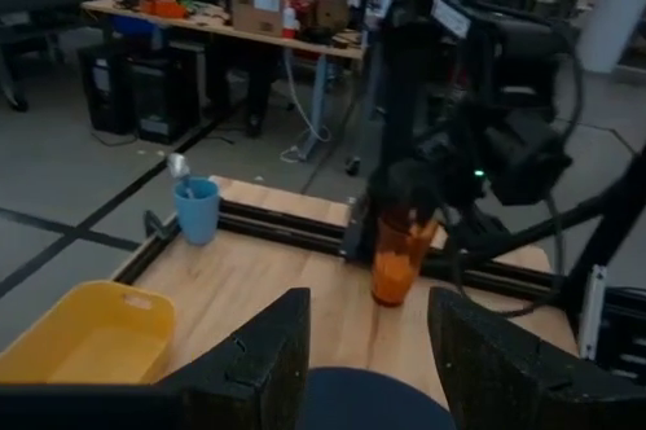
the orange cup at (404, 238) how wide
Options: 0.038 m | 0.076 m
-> 0.076 m
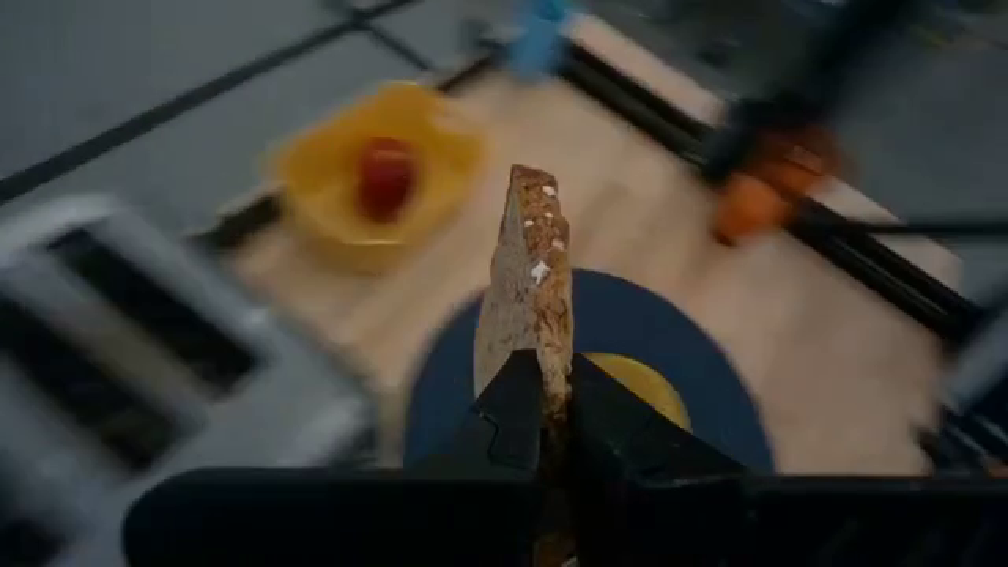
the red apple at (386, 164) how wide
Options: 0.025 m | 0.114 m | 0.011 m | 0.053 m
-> 0.053 m
